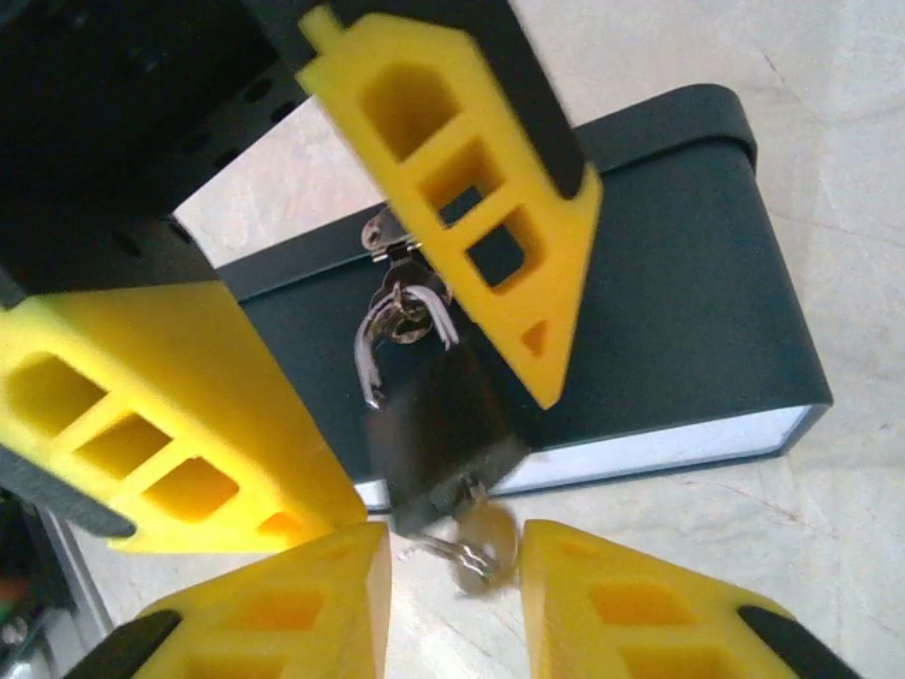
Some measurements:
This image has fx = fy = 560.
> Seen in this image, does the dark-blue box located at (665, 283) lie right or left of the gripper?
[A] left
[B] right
[B]
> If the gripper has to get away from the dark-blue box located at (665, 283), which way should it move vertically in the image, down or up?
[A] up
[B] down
[B]
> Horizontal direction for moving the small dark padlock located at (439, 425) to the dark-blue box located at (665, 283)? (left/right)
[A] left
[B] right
[B]
